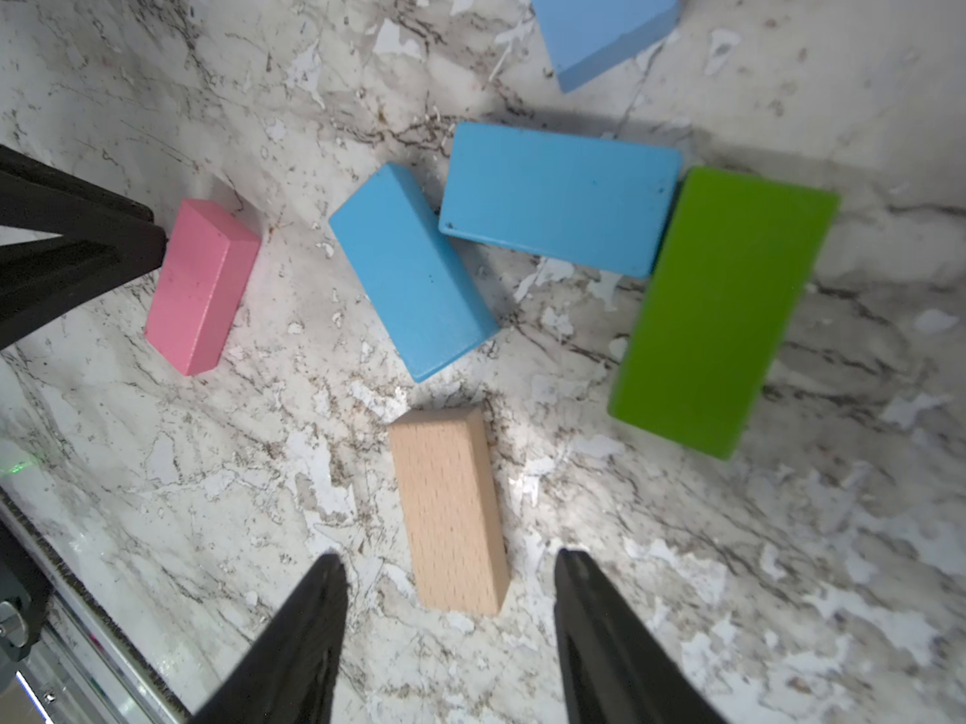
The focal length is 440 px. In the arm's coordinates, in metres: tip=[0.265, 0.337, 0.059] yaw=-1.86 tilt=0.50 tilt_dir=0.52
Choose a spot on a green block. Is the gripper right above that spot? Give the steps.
Green block: pixel (745, 233)
Going straight down, the gripper lands at: (499, 483)
Gap right in the image ≈ 0.058 m
Gap up in the image ≈ 0.072 m
Image right, in the arm's axes = (cos(yaw), sin(yaw)) = (cos(-1.86), sin(-1.86)) = (-0.285, -0.958)
Image up, in the arm's axes = (-sin(yaw), cos(yaw)) = (0.958, -0.285)
Move = gap right × image right + gap up × image up = 0.058 × (-0.285, -0.958) + 0.072 × (0.958, -0.285) = (0.052, -0.076) m
New position = tip + move = (0.265, 0.337) + (0.052, -0.076) = (0.317, 0.261) m
Length of the move = √(0.052² + (-0.076)²) = 0.092 m
Lined up (within 0.02 m)? 0.092 ≥ 0.02, so no
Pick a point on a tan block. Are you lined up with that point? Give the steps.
Tan block: pixel (440, 448)
Going straight down, the gripper lands at: (499, 483)
Gap right in the image ≈ -0.017 m
Gap up in the image ≈ 0.012 m
Image right, in the arm's axes = (cos(yaw), sin(yaw)) = (cos(-1.86), sin(-1.86)) = (-0.285, -0.958)
Image up, in the arm's axes = (-sin(yaw), cos(yaw)) = (0.958, -0.285)
Move = gap right × image right + gap up × image up = -0.017 × (-0.285, -0.958) + 0.012 × (0.958, -0.285) = (0.016, 0.013) m
New position = tip + move = (0.265, 0.337) + (0.016, 0.013) = (0.281, 0.350) m
Length of the move = √(0.016² + 0.013²) = 0.021 m
Lined up (within 0.02 m)? 0.021 ≥ 0.02, so no
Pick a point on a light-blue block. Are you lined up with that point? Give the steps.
Light-blue block: pixel (427, 300)
Going straight down, the gripper lands at: (499, 483)
Gap right in the image ≈ -0.021 m
Gap up in the image ≈ 0.055 m
Image right, in the arm's axes = (cos(yaw), sin(yaw)) = (cos(-1.86), sin(-1.86)) = (-0.285, -0.958)
Image up, in the arm's axes = (-sin(yaw), cos(yaw)) = (0.958, -0.285)
Move = gap right × image right + gap up × image up = -0.021 × (-0.285, -0.958) + 0.055 × (0.958, -0.285) = (0.059, 0.004) m
New position = tip + move = (0.265, 0.337) + (0.059, 0.004) = (0.324, 0.341) m
Length of the move = √(0.059² + 0.004²) = 0.059 m
Lined up (within 0.02 m)? 0.059 ≥ 0.02, so no
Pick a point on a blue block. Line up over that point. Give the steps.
Blue block: pixel (569, 198)
Going straight down, the gripper lands at: (499, 483)
Gap right in the image ≈ 0.020 m
Gap up in the image ≈ 0.081 m
Image right, in the arm's axes = (cos(yaw), sin(yaw)) = (cos(-1.86), sin(-1.86)) = (-0.285, -0.958)
Image up, in the arm's axes = (-sin(yaw), cos(yaw)) = (0.958, -0.285)
Move = gap right × image right + gap up × image up = 0.020 × (-0.285, -0.958) + 0.081 × (0.958, -0.285) = (0.072, -0.042) m
New position = tip + move = (0.265, 0.337) + (0.072, -0.042) = (0.337, 0.295) m
Length of the move = √(0.072² + (-0.042)²) = 0.083 m
Lined up to begin with (within 0.02 m)? 0.083 ≥ 0.02, so no
